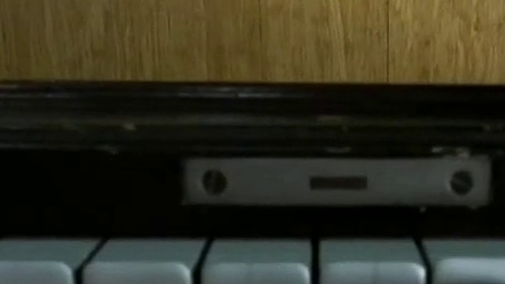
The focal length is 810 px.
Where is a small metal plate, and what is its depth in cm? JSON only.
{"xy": [224, 181], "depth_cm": 17.8}
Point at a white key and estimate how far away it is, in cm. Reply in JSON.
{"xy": [253, 270], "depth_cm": 16.3}
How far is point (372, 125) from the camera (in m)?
0.189
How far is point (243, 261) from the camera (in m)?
0.165
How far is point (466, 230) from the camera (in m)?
0.184
